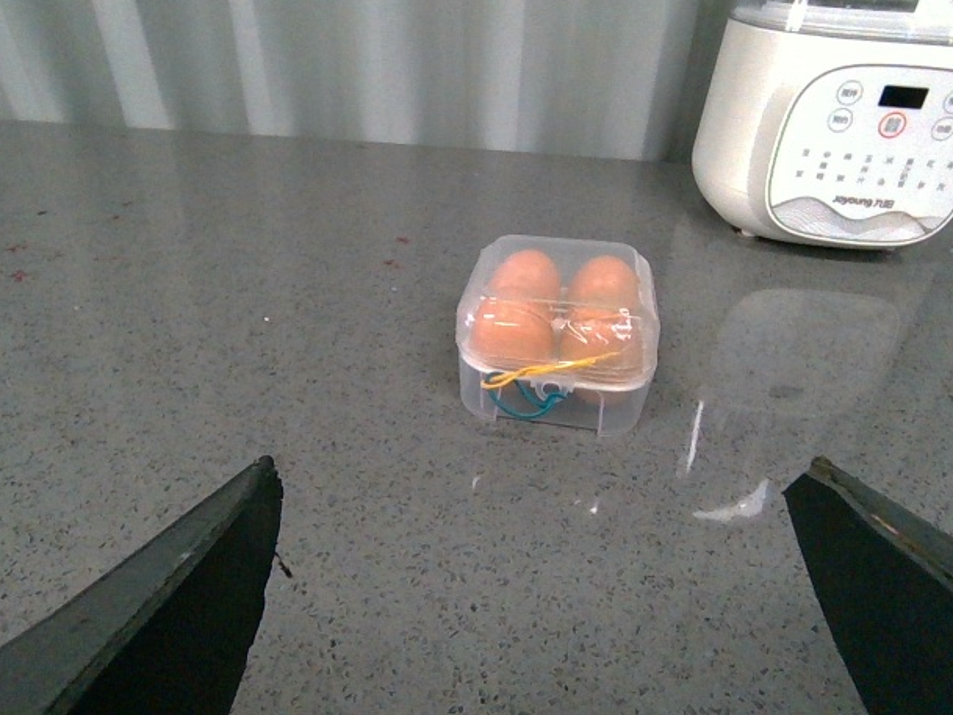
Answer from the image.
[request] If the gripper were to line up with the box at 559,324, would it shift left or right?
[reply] right
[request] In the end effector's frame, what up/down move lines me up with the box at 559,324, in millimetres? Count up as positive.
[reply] -72
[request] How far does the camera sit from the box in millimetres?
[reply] 304
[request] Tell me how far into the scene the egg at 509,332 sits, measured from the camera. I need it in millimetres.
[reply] 292
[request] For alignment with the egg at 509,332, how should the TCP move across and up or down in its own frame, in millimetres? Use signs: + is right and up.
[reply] (6, -70)
